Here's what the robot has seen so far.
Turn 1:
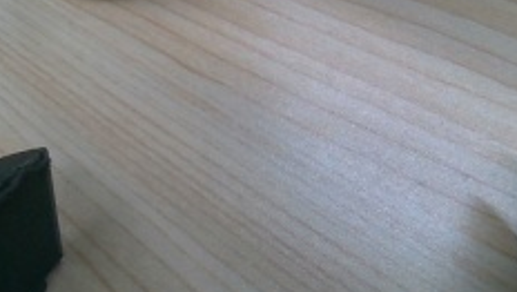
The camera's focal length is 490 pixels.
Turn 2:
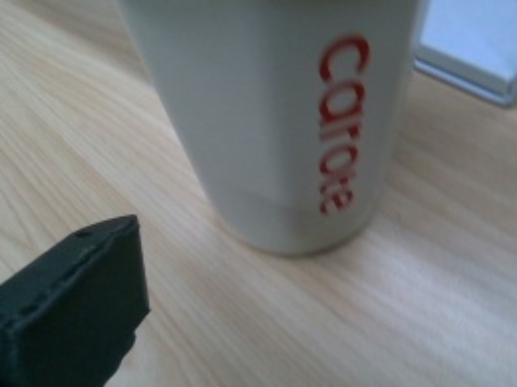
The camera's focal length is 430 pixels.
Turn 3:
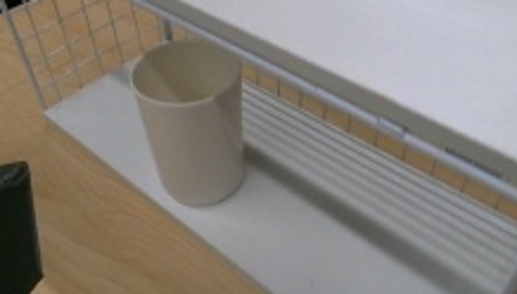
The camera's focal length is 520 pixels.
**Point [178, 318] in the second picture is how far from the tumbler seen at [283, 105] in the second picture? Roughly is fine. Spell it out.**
Eighty-nine millimetres

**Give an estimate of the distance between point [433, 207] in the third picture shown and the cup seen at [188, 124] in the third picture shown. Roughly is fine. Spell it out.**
One hundred eighty-six millimetres

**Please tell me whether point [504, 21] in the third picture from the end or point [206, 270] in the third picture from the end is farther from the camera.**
Point [504, 21] in the third picture from the end

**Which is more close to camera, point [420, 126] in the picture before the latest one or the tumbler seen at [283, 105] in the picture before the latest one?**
The tumbler seen at [283, 105] in the picture before the latest one

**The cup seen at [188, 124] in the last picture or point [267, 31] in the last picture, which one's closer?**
Point [267, 31] in the last picture

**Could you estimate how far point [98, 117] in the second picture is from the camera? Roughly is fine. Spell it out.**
Two hundred nineteen millimetres

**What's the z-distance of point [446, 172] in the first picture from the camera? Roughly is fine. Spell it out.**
One hundred four millimetres

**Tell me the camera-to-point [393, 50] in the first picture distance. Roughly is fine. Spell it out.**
One hundred seventeen millimetres

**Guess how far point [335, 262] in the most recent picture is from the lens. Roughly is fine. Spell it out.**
Three hundred forty-four millimetres

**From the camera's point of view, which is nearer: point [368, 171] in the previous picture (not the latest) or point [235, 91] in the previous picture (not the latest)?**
Point [235, 91] in the previous picture (not the latest)

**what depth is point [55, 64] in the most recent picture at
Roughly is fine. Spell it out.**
Five hundred thirty-one millimetres

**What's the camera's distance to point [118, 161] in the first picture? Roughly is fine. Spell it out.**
One hundred four millimetres

